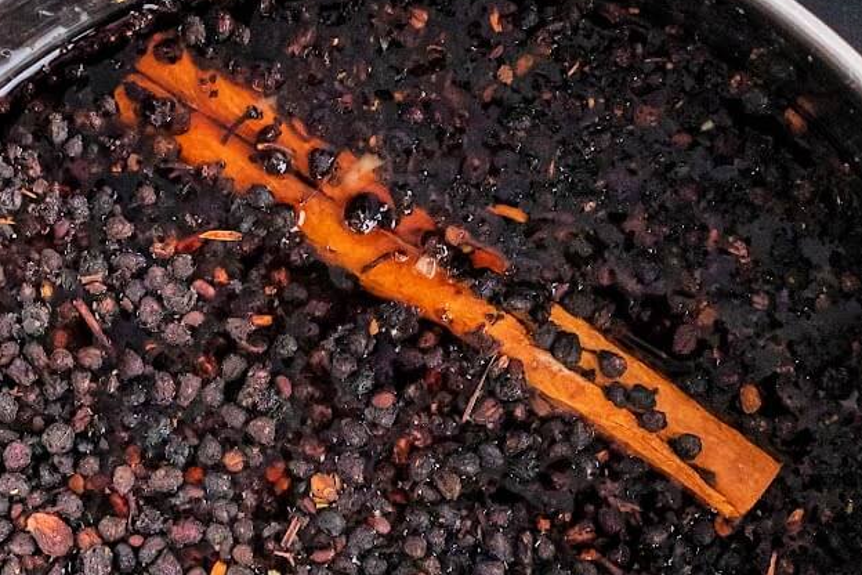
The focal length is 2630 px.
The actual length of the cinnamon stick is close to 98 mm.
